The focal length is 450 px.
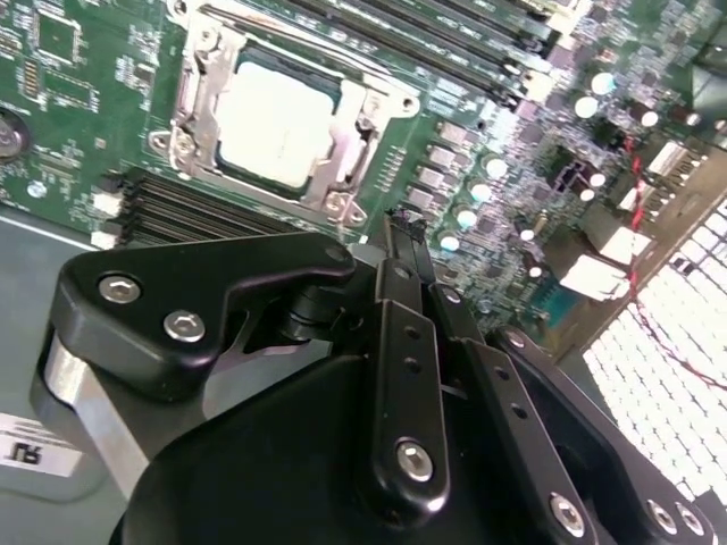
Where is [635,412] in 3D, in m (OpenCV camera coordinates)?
(0.104, 0.054, 0.169)

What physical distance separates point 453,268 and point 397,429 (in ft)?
0.55

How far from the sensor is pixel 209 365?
2.79 inches

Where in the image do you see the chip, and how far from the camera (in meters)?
[278,119], 0.182 meters

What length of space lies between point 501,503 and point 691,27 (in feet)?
0.62

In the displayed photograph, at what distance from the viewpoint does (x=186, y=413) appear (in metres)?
0.07

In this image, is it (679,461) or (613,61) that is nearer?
(679,461)

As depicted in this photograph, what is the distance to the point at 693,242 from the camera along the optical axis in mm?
171

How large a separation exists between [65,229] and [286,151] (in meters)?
0.12

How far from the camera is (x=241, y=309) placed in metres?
0.09

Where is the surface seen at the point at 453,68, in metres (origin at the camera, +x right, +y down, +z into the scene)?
(0.036, -0.079, 0.174)

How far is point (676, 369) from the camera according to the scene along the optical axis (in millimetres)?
159

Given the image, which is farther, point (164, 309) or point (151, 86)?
point (151, 86)

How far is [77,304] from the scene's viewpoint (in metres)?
0.07

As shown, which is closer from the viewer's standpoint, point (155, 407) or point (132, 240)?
point (155, 407)

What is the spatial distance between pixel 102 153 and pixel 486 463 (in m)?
0.21

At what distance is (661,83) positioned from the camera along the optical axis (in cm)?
17.6

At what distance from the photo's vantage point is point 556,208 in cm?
20.7
